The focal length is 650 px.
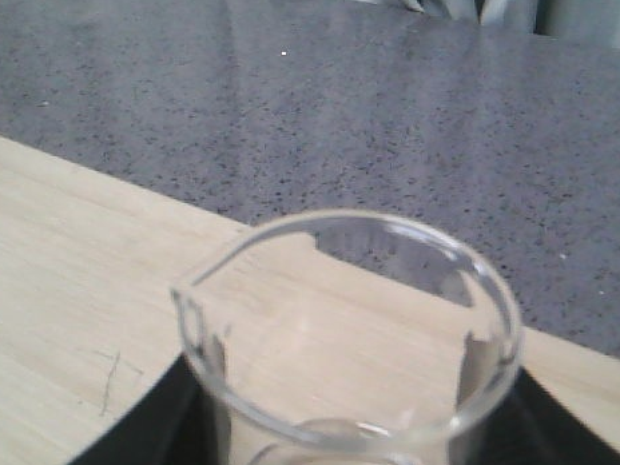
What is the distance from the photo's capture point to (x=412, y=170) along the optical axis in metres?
0.29

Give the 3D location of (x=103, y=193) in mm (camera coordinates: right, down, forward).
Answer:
(-74, -14, 240)

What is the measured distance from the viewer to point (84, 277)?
0.20 m

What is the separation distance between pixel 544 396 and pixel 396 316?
0.112 ft

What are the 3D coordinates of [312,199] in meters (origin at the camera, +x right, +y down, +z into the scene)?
(0.001, -0.014, 0.272)

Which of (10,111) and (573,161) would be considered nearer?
(573,161)

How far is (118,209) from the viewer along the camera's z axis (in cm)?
23.2

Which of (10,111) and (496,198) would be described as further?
(10,111)

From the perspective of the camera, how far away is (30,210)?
231 millimetres

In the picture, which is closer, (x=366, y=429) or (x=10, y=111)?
(x=366, y=429)

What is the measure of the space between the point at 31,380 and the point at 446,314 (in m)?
0.11

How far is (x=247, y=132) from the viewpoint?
325 millimetres

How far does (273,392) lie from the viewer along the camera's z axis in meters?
0.13

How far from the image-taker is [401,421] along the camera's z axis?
136 mm

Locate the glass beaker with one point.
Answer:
[353,361]

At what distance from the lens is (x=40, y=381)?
0.17 m

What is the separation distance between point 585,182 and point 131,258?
194 mm

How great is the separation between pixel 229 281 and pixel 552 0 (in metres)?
0.43
